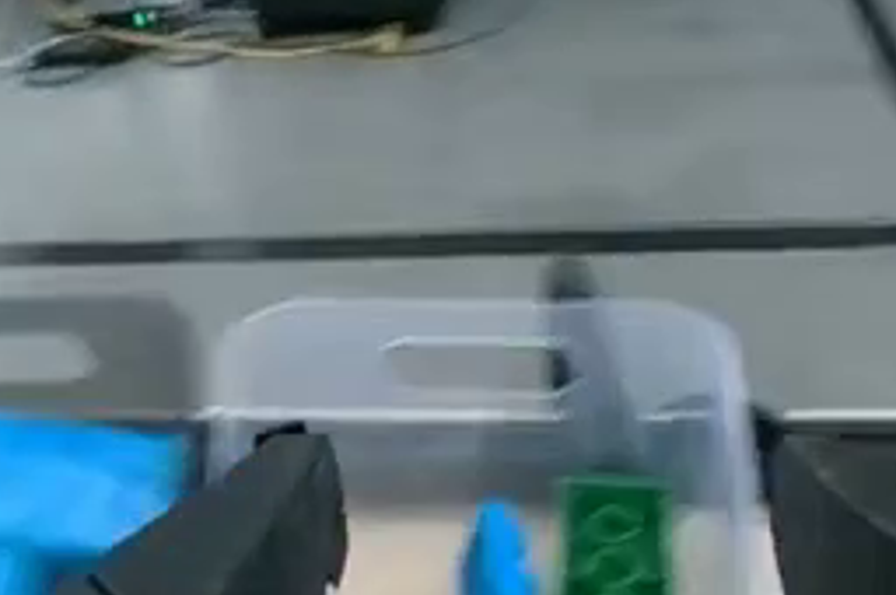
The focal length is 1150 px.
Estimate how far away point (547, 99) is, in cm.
247.5
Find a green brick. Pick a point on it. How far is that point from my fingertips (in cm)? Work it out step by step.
Where the fingertips would meet: at (559, 477), depth ≈ 10.9 cm
Green brick: at (614, 582), depth ≈ 30.7 cm
Forward = object depth − fingertip depth = 30.7 − 10.9 = 19.8 cm
Right of the fingertips ≈ 3.4 cm
Down from the fingertips ≈ 6.2 cm
Distance = √(forward² + right² + down²) = √(19.8² + 3.4² + 6.2²) = 21.0 cm
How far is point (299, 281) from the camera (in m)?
2.007
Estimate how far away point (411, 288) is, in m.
1.958
